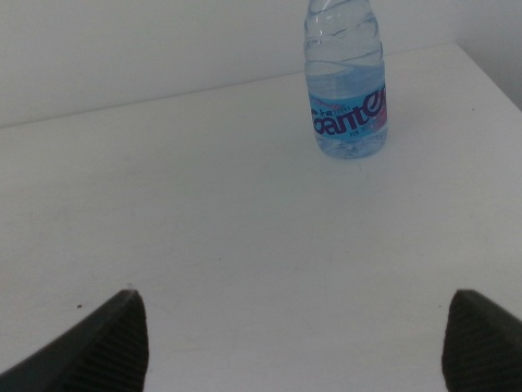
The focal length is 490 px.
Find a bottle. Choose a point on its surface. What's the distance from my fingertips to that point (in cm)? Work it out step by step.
Where the fingertips would meet: at (297, 326), depth ≈ 11.9 cm
Bottle: at (343, 49), depth ≈ 37.4 cm
Forward = object depth − fingertip depth = 37.4 − 11.9 = 25.5 cm
Right of the fingertips ≈ 4.9 cm
Down from the fingertips ≈ -14.2 cm
Total distance = √(forward² + right² + down²) = √(25.5² + 4.9² + (-14.2)²) = 29.6 cm
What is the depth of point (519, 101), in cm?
64.5
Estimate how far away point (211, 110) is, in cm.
56.7
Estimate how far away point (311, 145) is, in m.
0.467
